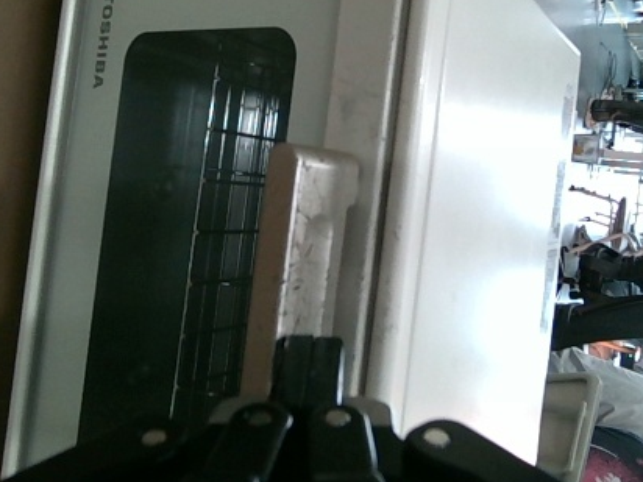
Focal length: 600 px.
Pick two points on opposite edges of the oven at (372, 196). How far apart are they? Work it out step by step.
Physical size ≈ 25.0 cm
Edge pixels: (43, 161), (558, 217)
Size in the image = √((558 − 43)² + (217 − 161)²) = 518 px
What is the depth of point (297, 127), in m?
0.195
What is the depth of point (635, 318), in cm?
216.8
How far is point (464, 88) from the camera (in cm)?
19.9
